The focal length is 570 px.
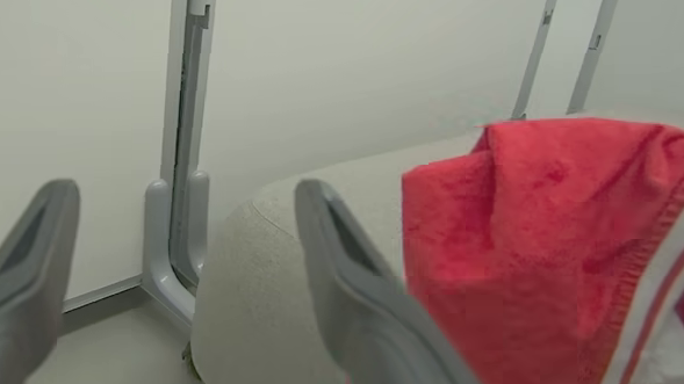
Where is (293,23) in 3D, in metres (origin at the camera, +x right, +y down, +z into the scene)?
(-0.075, -0.268, 0.893)

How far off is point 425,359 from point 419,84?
118.7 centimetres

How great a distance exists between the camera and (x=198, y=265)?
36.38 inches

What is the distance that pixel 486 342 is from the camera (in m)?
0.25

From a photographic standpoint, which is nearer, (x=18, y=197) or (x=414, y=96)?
(x=18, y=197)

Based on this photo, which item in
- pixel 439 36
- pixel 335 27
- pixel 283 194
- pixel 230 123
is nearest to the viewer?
pixel 283 194

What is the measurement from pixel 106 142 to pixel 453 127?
0.88 metres

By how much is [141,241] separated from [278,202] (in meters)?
0.34

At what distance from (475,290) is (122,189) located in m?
0.65

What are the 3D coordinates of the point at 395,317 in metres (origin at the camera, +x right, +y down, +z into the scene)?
(0.007, 0.016, 0.079)

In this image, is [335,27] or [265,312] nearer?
[265,312]

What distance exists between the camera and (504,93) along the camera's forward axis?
152.5cm

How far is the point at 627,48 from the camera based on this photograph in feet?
4.53

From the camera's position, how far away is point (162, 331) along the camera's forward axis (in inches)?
34.47

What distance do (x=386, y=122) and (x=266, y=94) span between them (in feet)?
1.15

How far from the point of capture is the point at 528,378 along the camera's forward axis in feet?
0.84

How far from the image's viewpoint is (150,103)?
759 mm

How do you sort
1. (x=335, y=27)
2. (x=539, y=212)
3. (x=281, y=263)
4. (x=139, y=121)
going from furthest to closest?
(x=335, y=27) > (x=139, y=121) > (x=281, y=263) > (x=539, y=212)

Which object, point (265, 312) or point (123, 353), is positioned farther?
point (123, 353)

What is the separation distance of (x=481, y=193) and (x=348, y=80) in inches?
32.61

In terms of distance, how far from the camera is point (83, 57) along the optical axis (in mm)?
650

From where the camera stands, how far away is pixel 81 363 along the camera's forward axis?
774 millimetres

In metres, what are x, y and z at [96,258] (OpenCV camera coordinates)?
(-0.356, 0.100, 0.787)
